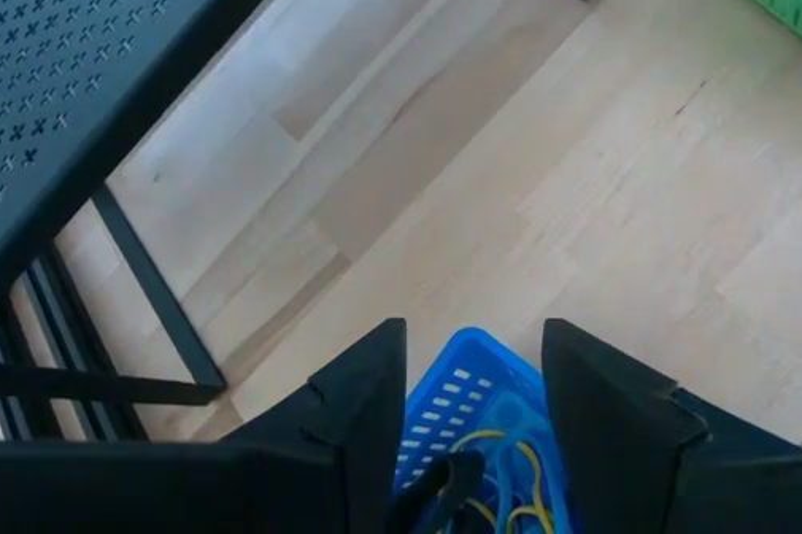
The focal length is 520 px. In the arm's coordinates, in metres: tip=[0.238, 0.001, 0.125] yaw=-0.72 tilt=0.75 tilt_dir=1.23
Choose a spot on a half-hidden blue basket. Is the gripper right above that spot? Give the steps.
Half-hidden blue basket: pixel (478, 391)
Where the gripper would land: (529, 378)
Offset right in the image ≈ -0.028 m
Offset up in the image ≈ -0.001 m
Image right, in the arm's axes = (cos(yaw), sin(yaw)) = (cos(-0.72), sin(-0.72)) = (0.752, -0.659)
Image up, in the arm's axes = (-sin(yaw), cos(yaw)) = (0.659, 0.752)
Move = offset right * image right + offset up * image up = -0.028 * (0.752, -0.659) + (-0.001) * (0.659, 0.752) = (-0.022, 0.018) m
Goal = tip + move = (0.238, 0.001) + (-0.022, 0.018) = (0.216, 0.019) m
Length of the move = sqrt((-0.022)^2 + 0.018^2) = 0.028 m
Lined up (within 0.02 m)? 0.028 >= 0.02, so no
